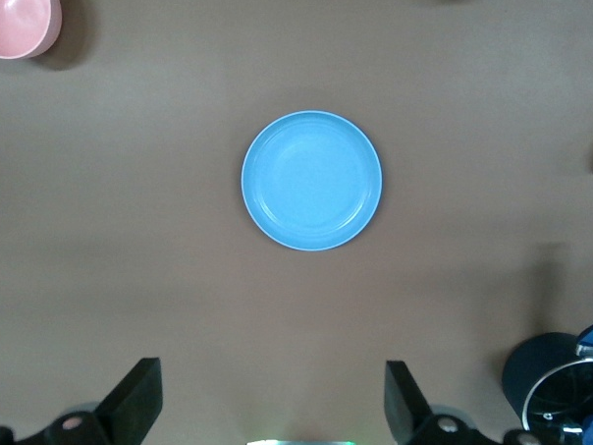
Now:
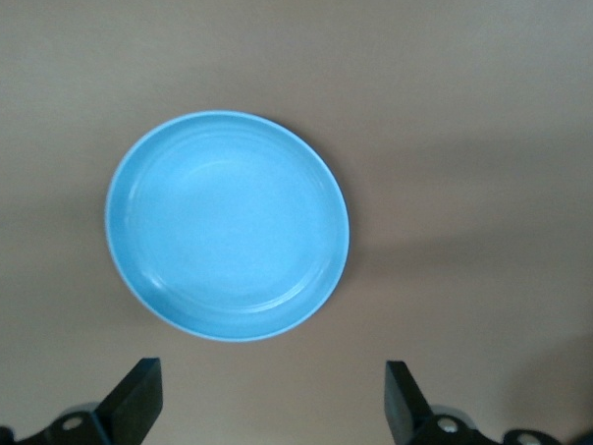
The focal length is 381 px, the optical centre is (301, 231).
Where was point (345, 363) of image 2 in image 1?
[370, 277]
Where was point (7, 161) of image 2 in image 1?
[185, 131]
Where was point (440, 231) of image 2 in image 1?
[434, 193]
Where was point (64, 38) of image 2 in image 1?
[233, 67]
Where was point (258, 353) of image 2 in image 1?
[315, 265]
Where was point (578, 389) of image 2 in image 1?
[519, 308]
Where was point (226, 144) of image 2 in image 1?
[315, 131]
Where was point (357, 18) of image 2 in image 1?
[394, 68]
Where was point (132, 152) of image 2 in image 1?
[263, 130]
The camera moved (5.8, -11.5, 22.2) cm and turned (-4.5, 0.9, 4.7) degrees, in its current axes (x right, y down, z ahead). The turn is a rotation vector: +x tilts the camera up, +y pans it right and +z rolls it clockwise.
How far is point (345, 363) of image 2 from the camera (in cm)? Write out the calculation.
Match in image 1: (370, 277)
Lens distortion: small
With the camera's turn undone = (370, 277) rotated by (4.5, -0.9, -4.7) degrees = (366, 241)
Disparity in y = 241 - 363 = -122 px
Pixels from centre = 241 - 231 = 10 px
Depth = (focal length × move down - pixels from centre × move ahead) / disparity = (381 × (-11.5) - 10 × 22.2) / (-122) = (-4381.5 - 222) / (-122) = -4603.5 / (-122) = 37.7 cm
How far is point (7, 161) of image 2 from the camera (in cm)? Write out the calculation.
Match in image 1: (185, 131)
Lens distortion: small
With the camera's turn undone = (185, 131) rotated by (4.5, -0.9, -4.7) degrees = (166, 108)
Disparity in x = 166 - 7 = 159 px
Pixels from centre = 166 - 301 = -135 px
Depth = (focal length × move right - pixels from centre × move ahead) / disparity = (381 × 5.8 - (-135) × 22.2) / 159 = (2209.8 - (-2997)) / 159 = 5206.8 / 159 = 32.7 cm
